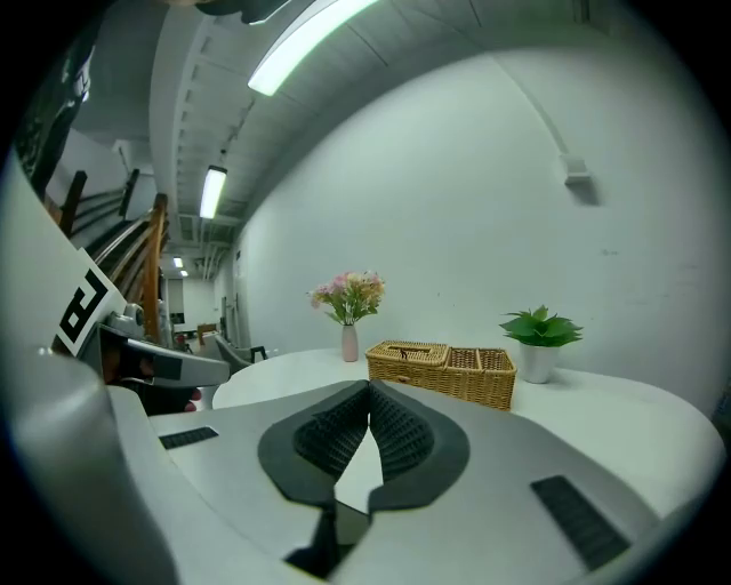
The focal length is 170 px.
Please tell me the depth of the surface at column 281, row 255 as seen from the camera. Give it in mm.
1468 millimetres
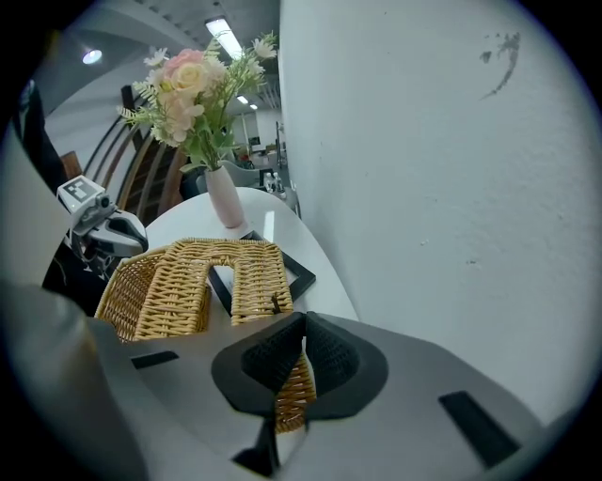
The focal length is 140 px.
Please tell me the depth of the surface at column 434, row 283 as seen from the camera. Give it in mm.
65 millimetres
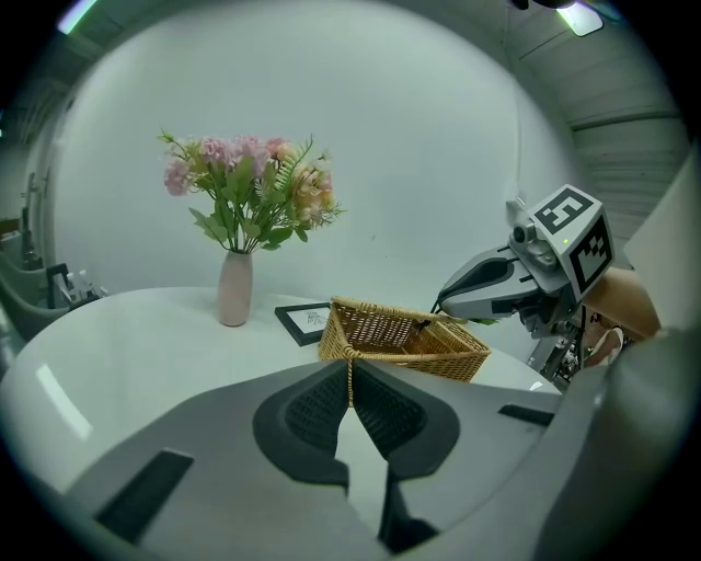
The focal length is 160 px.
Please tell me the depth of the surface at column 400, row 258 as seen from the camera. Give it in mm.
501 millimetres
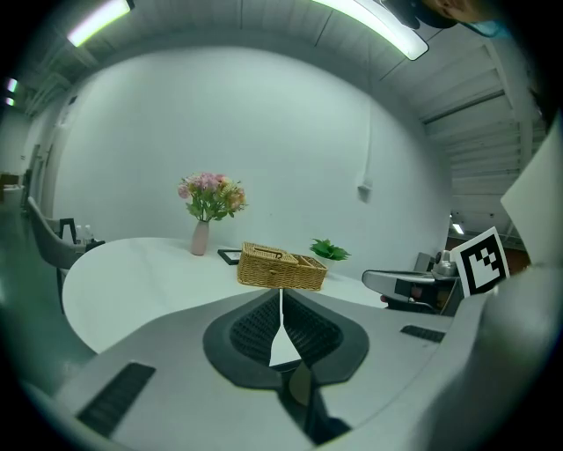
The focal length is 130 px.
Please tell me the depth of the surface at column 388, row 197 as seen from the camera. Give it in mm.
875 millimetres
